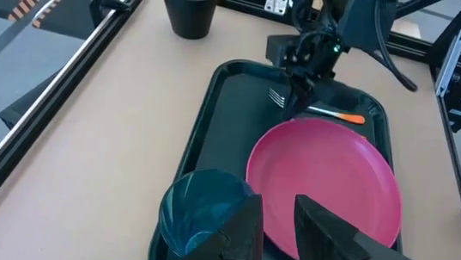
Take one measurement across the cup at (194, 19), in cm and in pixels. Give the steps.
Actual size ≈ 9.2 cm
Edges: (170, 19), (211, 19)
Size in the image = 211 - 170 = 41 px
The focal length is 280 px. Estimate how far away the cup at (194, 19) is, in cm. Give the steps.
Depth = focal length · actual size / size in the image = 280 · 9.2 / 41 = 62.8 cm
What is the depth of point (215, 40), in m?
0.668
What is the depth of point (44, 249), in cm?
37.6
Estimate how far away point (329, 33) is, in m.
0.395
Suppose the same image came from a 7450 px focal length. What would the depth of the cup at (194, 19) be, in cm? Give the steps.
Depth = focal length · actual size / size in the image = 7450 · 9.2 / 41 = 1671.7 cm
